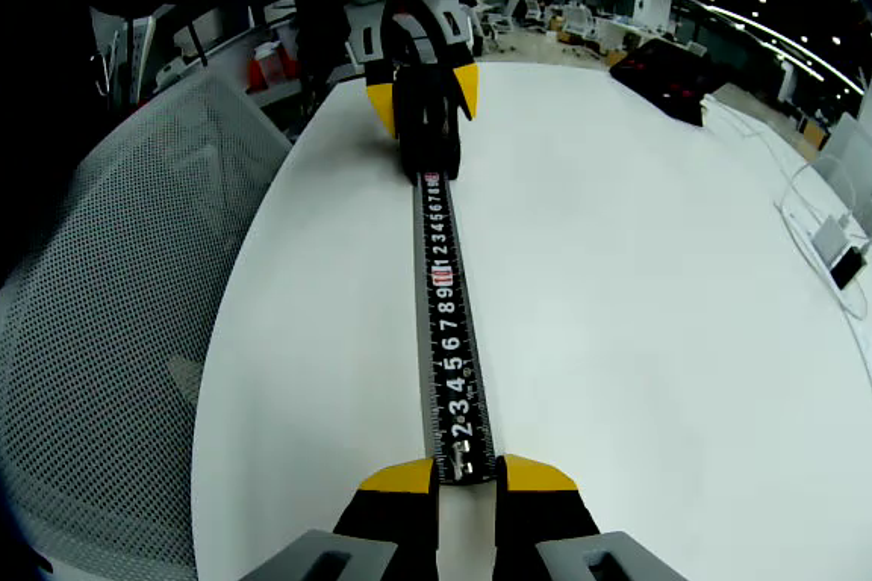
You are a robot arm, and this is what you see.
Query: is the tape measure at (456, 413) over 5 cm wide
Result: no
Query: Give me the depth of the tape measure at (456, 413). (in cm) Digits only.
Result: 12.7
